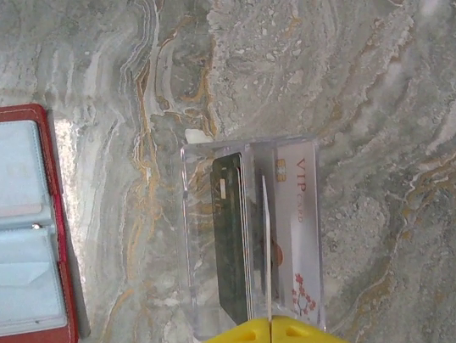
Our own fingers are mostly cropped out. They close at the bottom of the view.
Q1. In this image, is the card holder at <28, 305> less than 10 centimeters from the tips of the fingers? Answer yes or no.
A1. no

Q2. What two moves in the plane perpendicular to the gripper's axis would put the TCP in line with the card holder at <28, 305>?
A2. 15.1 centimeters left; 7.5 centimeters down

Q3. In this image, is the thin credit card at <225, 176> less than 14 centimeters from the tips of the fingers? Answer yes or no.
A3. yes

